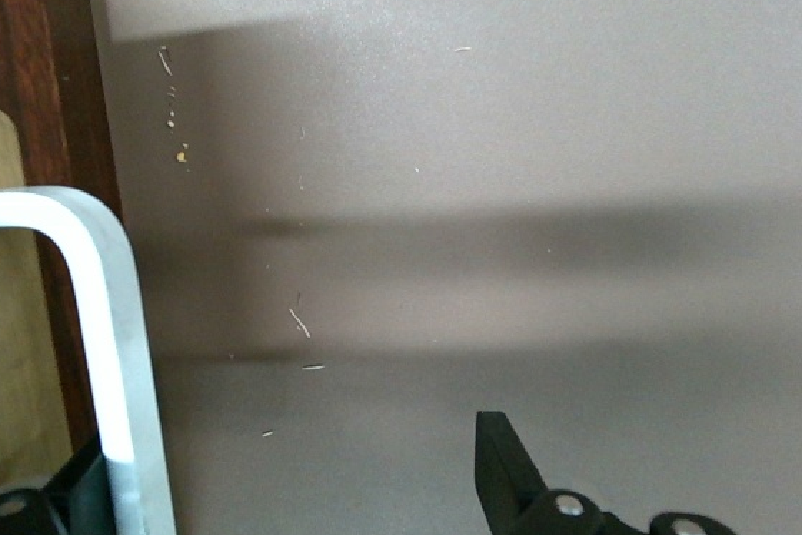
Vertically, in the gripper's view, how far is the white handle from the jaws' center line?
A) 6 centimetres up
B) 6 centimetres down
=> A
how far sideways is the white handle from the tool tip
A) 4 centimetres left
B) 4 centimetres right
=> A
